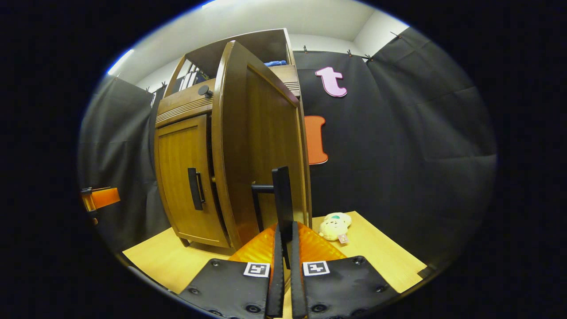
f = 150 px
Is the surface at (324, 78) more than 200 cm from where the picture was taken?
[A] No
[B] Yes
A
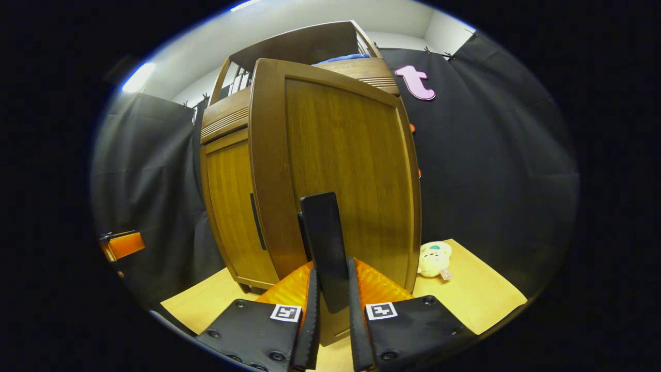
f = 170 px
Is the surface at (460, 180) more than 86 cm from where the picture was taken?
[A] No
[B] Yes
A
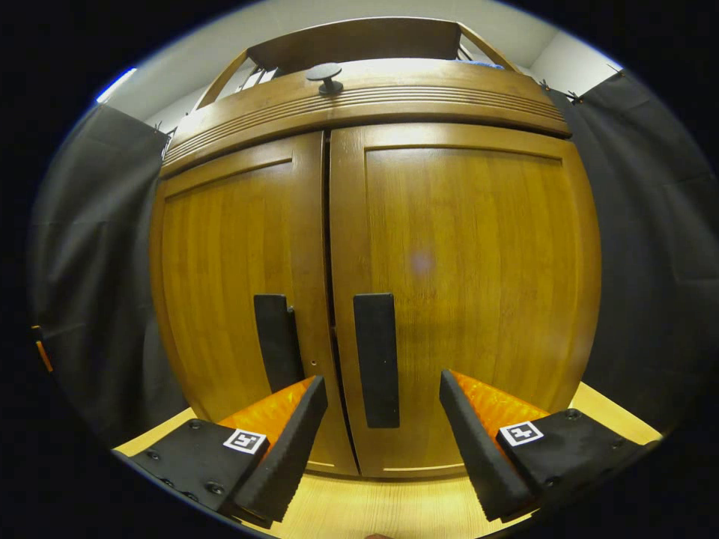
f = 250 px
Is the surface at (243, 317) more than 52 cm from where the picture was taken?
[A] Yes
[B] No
B
